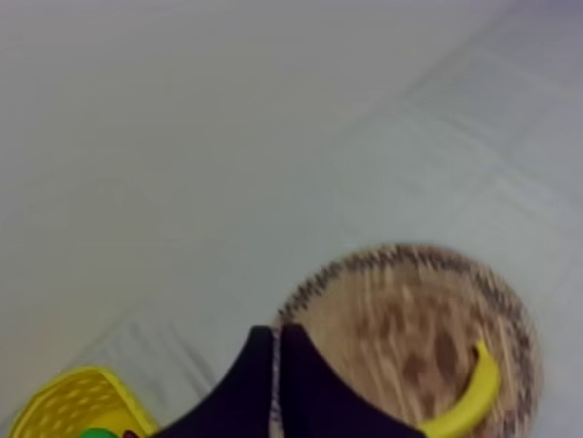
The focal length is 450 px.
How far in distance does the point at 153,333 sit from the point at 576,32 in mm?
897

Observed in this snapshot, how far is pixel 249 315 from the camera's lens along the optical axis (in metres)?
0.54

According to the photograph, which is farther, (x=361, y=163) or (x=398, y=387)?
(x=361, y=163)

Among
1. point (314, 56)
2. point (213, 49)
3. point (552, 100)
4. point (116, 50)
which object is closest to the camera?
point (116, 50)

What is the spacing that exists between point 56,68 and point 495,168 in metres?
0.54

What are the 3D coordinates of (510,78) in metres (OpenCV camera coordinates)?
(0.360, -0.228, 0.650)

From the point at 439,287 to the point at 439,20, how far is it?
1.390 feet

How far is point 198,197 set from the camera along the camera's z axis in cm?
54.8

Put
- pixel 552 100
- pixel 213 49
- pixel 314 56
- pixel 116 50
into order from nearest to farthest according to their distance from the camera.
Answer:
pixel 116 50
pixel 213 49
pixel 314 56
pixel 552 100

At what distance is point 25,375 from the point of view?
20.09 inches

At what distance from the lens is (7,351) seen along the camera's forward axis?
47.4 centimetres

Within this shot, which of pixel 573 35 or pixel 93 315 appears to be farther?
pixel 573 35

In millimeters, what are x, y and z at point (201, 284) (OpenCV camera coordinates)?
(-116, 85, 572)

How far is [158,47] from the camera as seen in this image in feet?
1.34

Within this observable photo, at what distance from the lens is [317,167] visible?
63.5cm

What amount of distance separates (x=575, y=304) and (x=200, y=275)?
1.558 ft

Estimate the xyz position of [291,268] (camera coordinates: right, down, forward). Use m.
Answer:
(0.000, 0.061, 0.557)

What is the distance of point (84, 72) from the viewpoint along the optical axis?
374 mm

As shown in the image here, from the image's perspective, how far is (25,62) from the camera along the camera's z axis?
0.33 metres

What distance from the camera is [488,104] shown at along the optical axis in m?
0.63

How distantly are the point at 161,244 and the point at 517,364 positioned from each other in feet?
1.47

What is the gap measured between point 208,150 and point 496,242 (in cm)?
36.6

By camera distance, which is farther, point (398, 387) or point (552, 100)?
point (552, 100)
